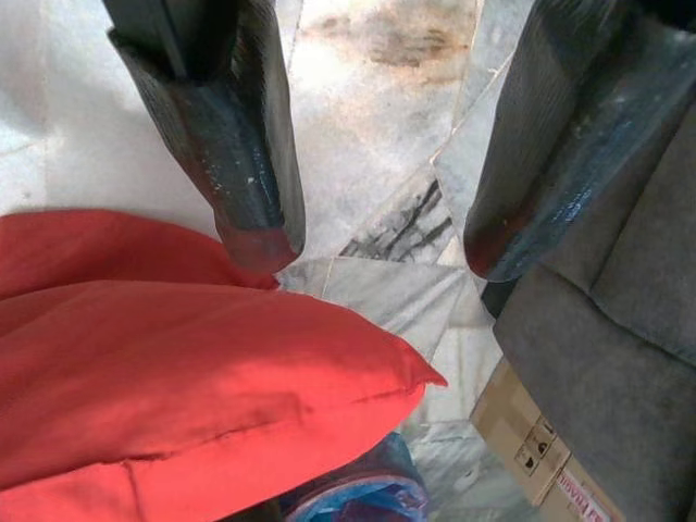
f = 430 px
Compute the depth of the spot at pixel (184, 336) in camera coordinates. Around 262 millimeters
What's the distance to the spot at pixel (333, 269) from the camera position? Around 741 millimeters
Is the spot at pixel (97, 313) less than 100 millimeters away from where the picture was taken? No
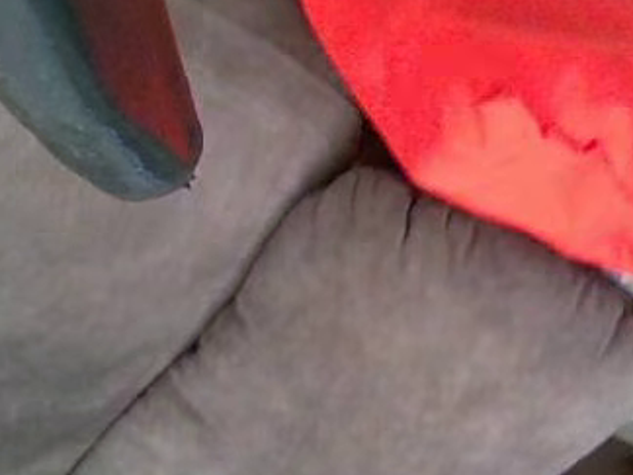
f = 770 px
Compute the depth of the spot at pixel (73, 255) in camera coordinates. Around 484 millimeters
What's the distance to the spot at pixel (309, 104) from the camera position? Around 486 millimeters
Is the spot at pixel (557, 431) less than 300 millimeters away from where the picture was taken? No
